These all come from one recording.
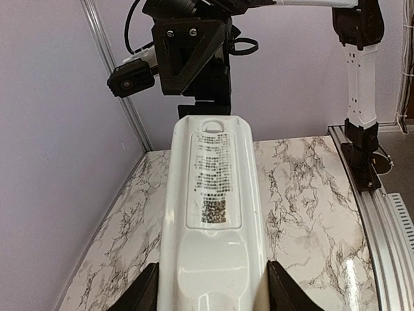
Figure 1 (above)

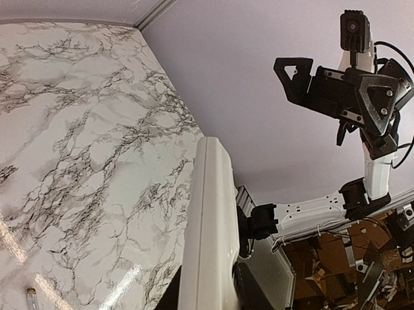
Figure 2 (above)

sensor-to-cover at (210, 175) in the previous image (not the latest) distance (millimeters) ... 105
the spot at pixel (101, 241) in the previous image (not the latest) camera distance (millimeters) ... 541
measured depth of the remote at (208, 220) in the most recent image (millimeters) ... 82
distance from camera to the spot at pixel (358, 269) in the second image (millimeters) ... 685
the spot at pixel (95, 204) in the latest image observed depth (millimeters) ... 337
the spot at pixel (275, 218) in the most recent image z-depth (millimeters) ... 542
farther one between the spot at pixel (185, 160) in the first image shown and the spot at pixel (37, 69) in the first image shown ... spot at pixel (37, 69) in the first image shown
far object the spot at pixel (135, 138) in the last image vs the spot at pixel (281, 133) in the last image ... spot at pixel (281, 133) in the last image
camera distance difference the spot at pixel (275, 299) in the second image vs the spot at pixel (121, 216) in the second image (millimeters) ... 313
